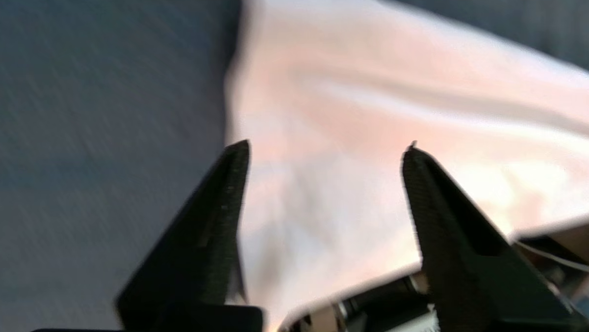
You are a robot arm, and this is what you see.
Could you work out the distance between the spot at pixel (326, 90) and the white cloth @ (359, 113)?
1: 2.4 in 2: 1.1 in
2
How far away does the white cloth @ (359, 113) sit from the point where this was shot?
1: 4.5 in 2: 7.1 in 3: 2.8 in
2
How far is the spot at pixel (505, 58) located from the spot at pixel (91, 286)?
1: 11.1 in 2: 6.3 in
1
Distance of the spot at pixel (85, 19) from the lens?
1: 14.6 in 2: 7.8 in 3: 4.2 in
3
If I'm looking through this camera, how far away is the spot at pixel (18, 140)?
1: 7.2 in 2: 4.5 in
2
